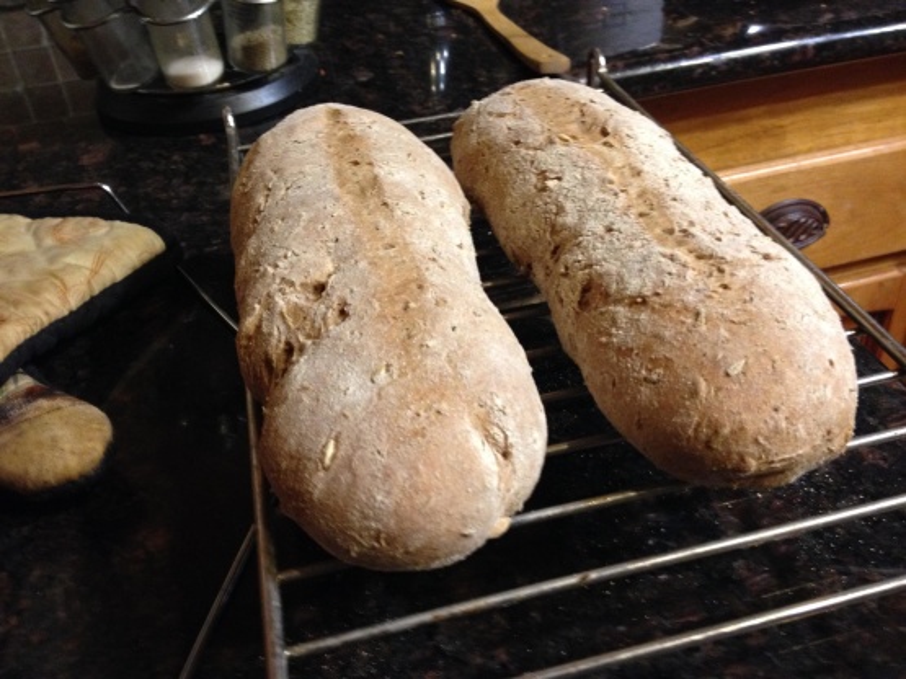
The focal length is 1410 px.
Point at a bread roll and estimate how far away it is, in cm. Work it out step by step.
Pixel: (376, 346)
Opposite edges: (310, 108), (441, 565)
Apparent size = √((441 - 310)² + (565 - 108)²) = 475 px
Actual size ≈ 22.0 cm
Distance from the camera = focal length · actual size / apparent size = 1410 · 22.0 / 475 = 65.3 cm
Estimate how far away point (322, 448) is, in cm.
61.7
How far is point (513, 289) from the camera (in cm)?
85.8
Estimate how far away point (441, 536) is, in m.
0.605
